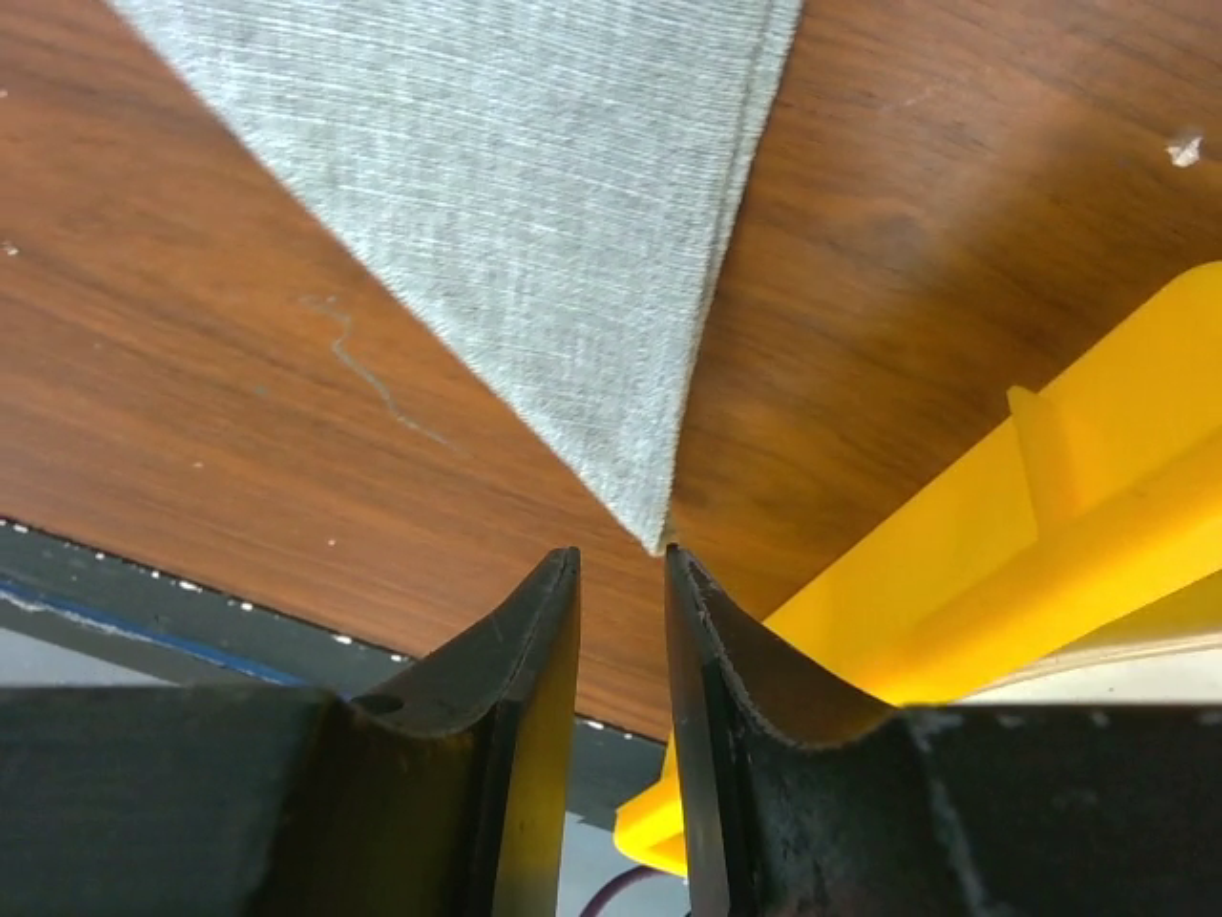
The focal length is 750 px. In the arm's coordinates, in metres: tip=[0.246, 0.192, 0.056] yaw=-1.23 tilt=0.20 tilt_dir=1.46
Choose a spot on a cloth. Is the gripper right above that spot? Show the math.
Cloth: pixel (531, 163)
Going straight down, the gripper lands at: (653, 416)
Offset right in the image ≈ -0.024 m
Offset up in the image ≈ 0.060 m
Image right, in the arm's axes = (cos(yaw), sin(yaw)) = (cos(-1.23), sin(-1.23)) = (0.334, -0.942)
Image up, in the arm's axes = (-sin(yaw), cos(yaw)) = (0.942, 0.334)
Move = offset right * image right + offset up * image up = -0.024 * (0.334, -0.942) + 0.060 * (0.942, 0.334) = (0.049, 0.043) m
New position = tip + move = (0.246, 0.192) + (0.049, 0.043) = (0.295, 0.235) m
Distance to move = sqrt(0.049^2 + 0.043^2) = 0.065 m
Lined up (within 0.02 m)? 0.065 >= 0.02, so no
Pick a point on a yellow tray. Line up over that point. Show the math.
Yellow tray: pixel (1075, 520)
Going straight down, the gripper lands at: (653, 416)
Offset right in the image ≈ 0.071 m
Offset up in the image ≈ 0.034 m, ignoring height (the point only appears below the landing spot because of the viewpoint)
Image right, in the arm's axes = (cos(yaw), sin(yaw)) = (cos(-1.23), sin(-1.23)) = (0.334, -0.942)
Image up, in the arm's axes = (-sin(yaw), cos(yaw)) = (0.942, 0.334)
Move = offset right * image right + offset up * image up = 0.071 * (0.334, -0.942) + 0.034 * (0.942, 0.334) = (0.056, -0.056) m
New position = tip + move = (0.246, 0.192) + (0.056, -0.056) = (0.302, 0.136) m
Distance to move = sqrt(0.056^2 + (-0.056)^2) = 0.079 m
Lined up to begin with (within 0.02 m)? 0.079 >= 0.02, so no
